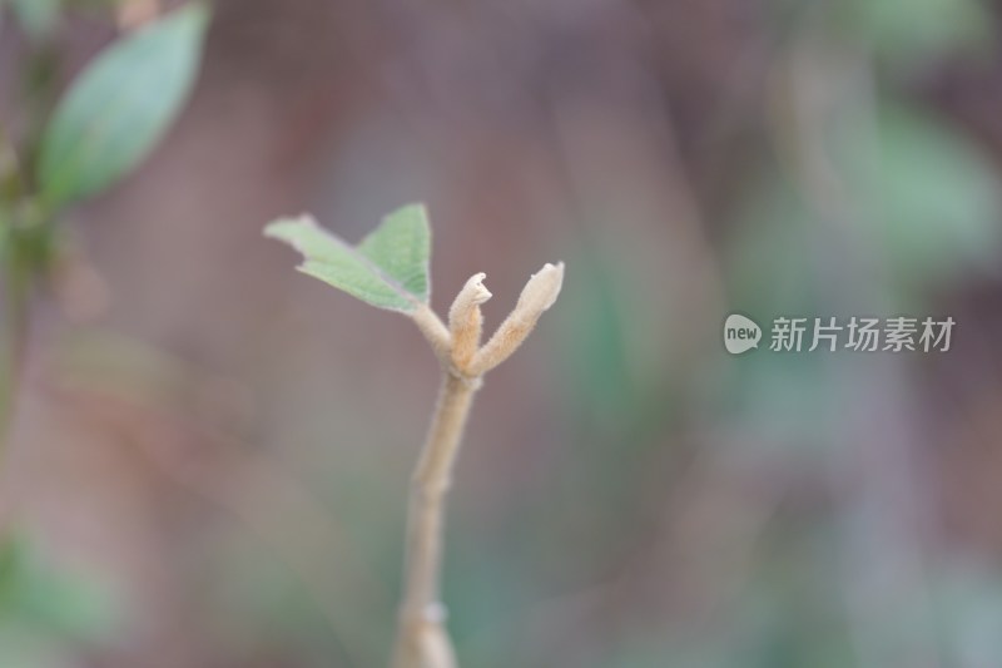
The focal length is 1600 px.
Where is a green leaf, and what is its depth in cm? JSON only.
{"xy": [370, 260], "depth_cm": 19.5}
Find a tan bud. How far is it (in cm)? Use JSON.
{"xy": [520, 318], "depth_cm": 17.1}
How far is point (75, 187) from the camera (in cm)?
26.8
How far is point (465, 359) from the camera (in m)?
0.182
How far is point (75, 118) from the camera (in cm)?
27.2
